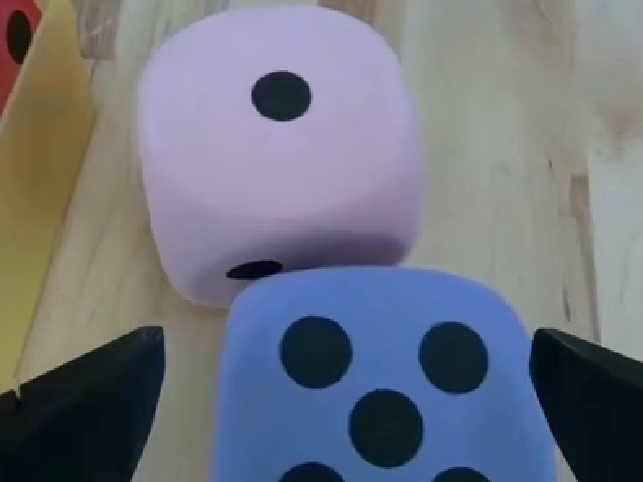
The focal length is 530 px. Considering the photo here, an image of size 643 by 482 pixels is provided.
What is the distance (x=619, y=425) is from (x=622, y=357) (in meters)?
0.013

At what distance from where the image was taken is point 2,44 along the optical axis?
171 mm

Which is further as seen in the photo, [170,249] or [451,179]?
[451,179]

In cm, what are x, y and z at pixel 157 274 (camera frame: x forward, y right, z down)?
(21.1, -6.6, 1.4)

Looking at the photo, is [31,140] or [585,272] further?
[585,272]

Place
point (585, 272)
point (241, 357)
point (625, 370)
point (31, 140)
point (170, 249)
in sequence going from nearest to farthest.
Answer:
1. point (625, 370)
2. point (241, 357)
3. point (170, 249)
4. point (31, 140)
5. point (585, 272)

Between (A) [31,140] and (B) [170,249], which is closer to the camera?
(B) [170,249]

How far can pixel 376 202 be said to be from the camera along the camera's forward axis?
14.4cm

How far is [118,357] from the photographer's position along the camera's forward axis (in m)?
0.086

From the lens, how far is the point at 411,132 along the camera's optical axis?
151 millimetres

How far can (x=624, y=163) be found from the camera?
0.246 metres

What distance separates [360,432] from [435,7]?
0.228 m

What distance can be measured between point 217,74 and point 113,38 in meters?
0.131

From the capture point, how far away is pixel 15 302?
7.09 inches

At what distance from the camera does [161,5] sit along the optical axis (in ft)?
0.852

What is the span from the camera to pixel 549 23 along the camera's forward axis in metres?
0.273

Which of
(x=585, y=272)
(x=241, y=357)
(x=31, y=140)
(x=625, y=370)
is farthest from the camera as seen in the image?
(x=585, y=272)

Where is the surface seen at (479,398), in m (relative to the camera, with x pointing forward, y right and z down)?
(0.122, 0.036, 0.036)

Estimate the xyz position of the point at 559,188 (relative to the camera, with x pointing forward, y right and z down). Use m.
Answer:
(0.238, 0.105, -0.023)

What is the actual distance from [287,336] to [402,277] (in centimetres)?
3.3

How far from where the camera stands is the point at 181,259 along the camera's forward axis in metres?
0.148

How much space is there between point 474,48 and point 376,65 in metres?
0.130
